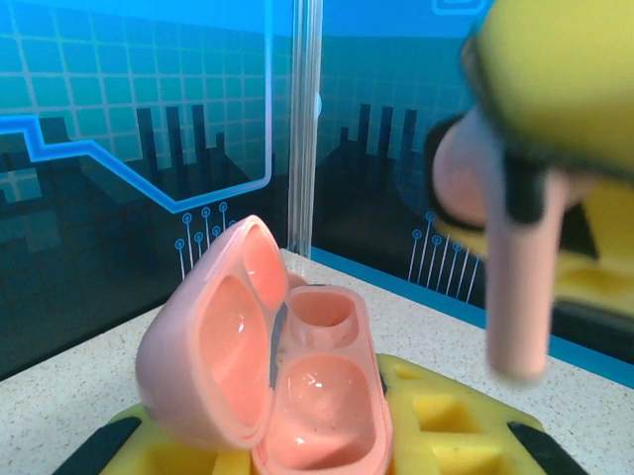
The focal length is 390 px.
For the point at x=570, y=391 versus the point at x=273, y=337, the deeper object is the point at x=570, y=391.
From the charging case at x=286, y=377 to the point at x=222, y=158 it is 61cm.
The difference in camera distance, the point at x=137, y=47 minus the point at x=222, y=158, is -16cm.
